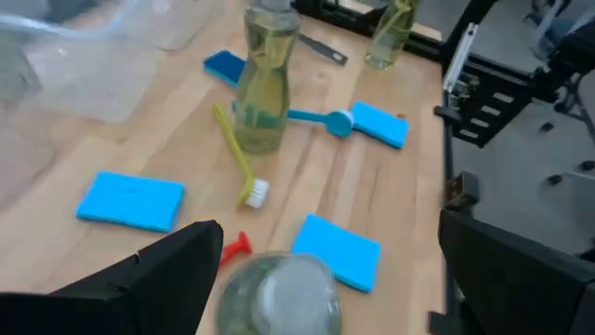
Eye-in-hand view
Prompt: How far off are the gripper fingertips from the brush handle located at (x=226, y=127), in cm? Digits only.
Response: 37.3

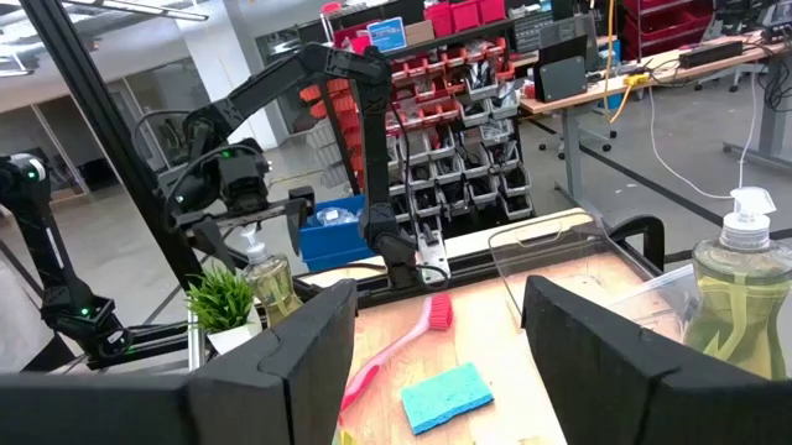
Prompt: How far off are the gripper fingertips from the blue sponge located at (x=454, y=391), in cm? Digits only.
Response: 43.1

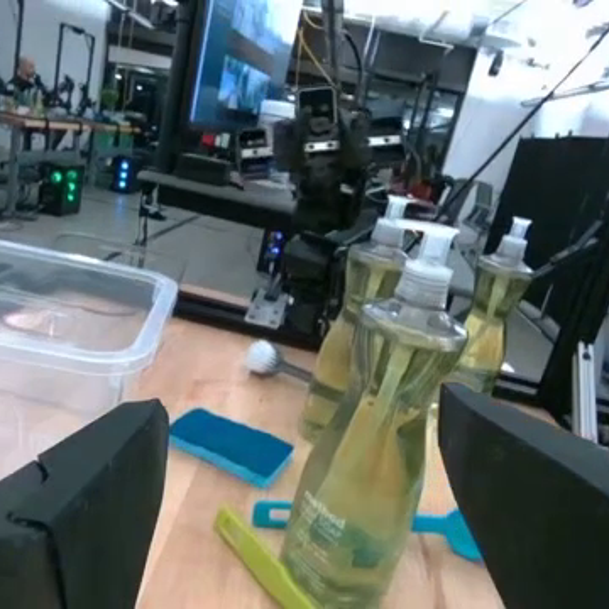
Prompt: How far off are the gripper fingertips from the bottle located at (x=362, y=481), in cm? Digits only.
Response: 23.3

